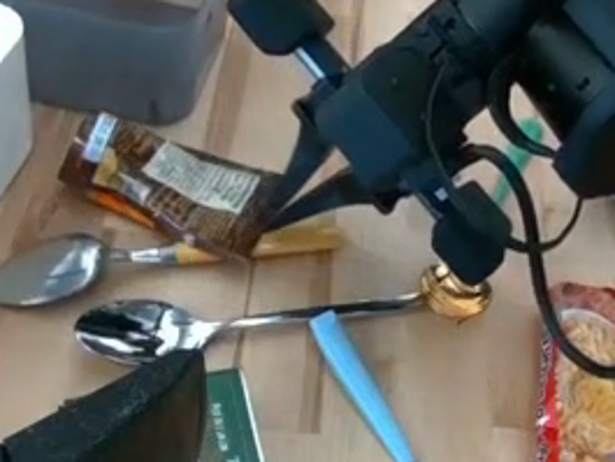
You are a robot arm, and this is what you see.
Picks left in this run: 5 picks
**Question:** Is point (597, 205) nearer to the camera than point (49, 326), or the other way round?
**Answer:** point (49, 326)

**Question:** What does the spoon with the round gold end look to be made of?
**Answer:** It looks like shiny metal.

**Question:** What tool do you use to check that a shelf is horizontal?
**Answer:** A spirit level

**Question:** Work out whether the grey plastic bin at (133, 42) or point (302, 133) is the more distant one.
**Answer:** grey plastic bin at (133, 42)

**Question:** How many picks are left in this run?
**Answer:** There are 5 picks left.

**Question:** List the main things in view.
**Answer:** Robot arm, two spoons, brown packet, red noodle-like packet, blue handle, green box or booklet, grey bin

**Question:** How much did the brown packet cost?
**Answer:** I can't tell its price from the photo.

